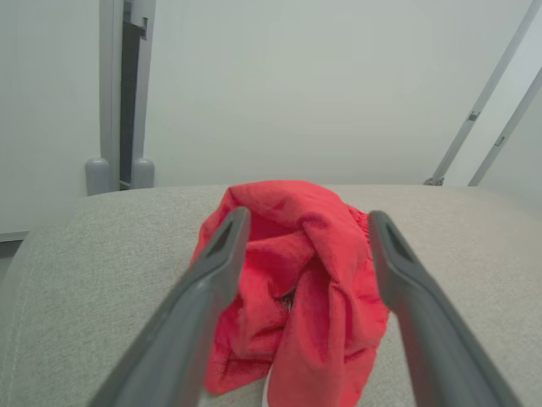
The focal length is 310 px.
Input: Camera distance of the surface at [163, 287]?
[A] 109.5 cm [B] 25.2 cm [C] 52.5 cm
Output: B
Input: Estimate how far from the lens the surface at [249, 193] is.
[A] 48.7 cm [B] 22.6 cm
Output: B
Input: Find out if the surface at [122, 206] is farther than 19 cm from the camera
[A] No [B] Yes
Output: B
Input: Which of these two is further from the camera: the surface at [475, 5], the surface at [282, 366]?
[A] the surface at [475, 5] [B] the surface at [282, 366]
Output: A
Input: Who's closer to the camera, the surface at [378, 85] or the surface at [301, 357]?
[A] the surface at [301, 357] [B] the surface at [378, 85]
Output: A
